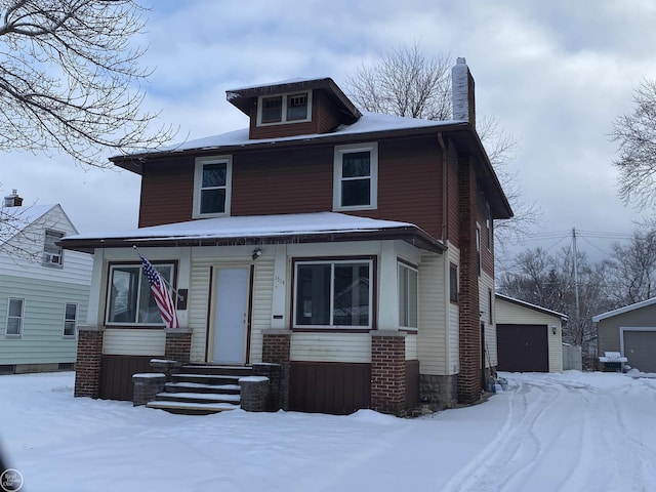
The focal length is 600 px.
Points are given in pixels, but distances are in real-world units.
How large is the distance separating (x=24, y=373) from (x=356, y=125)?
14381 millimetres

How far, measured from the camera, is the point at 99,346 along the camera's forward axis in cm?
1302

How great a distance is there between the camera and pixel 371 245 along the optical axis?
11430 millimetres

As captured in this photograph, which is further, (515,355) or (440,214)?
(515,355)

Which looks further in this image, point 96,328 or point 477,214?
point 477,214

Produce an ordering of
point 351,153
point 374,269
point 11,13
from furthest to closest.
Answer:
1. point 351,153
2. point 374,269
3. point 11,13

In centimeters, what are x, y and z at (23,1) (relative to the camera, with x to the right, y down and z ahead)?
(-407, -326, 797)

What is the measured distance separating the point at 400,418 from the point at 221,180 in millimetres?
7371

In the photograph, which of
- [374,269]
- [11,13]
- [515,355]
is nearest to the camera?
[11,13]

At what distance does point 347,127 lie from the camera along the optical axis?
569 inches

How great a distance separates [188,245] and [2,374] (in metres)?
11.4

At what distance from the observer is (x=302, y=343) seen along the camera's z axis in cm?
1170

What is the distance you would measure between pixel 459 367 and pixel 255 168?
669cm

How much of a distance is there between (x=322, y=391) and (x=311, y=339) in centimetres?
100

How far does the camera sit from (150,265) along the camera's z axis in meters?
12.0

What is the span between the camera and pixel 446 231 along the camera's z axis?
12.7 metres

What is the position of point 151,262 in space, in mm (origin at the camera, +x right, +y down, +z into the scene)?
(-3880, 371, 13094)

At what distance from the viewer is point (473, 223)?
568 inches

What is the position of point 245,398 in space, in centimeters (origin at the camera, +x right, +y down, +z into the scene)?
(-147, 271, 1064)

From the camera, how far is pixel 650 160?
16969 mm

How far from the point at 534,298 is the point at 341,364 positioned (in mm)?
43177

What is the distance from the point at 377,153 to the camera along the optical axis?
43.8 ft

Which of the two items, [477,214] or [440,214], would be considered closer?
[440,214]
